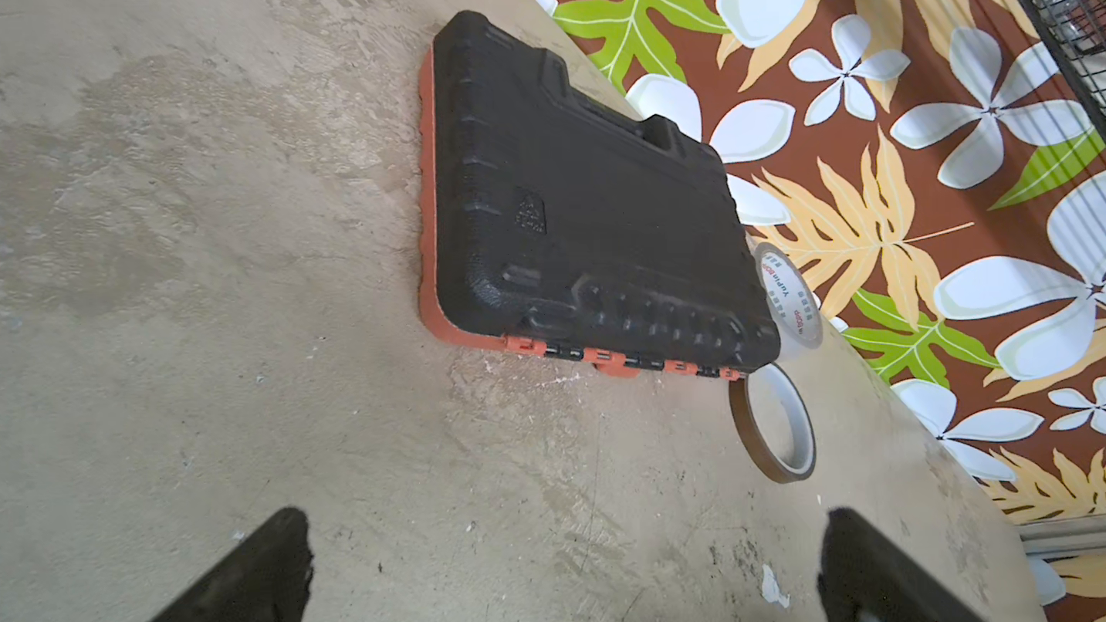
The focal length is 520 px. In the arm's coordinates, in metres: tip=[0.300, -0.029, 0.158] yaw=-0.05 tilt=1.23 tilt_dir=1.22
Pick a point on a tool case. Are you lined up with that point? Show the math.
Tool case: pixel (581, 238)
Going straight down, the gripper lands at: (294, 613)
Gap right in the image ≈ 0.084 m
Gap up in the image ≈ 0.161 m
Image right, in the arm's axes = (cos(yaw), sin(yaw)) = (cos(-0.05), sin(-0.05)) = (0.999, -0.050)
Image up, in the arm's axes = (-sin(yaw), cos(yaw)) = (0.050, 0.999)
Move = gap right × image right + gap up × image up = 0.084 × (0.999, -0.050) + 0.161 × (0.050, 0.999) = (0.092, 0.157) m
Goal = tip + move = (0.300, -0.029) + (0.092, 0.157) = (0.392, 0.128) m
Distance to move = √(0.092² + 0.157²) = 0.182 m
Lined up (within 0.02 m)? 0.182 ≥ 0.02, so no
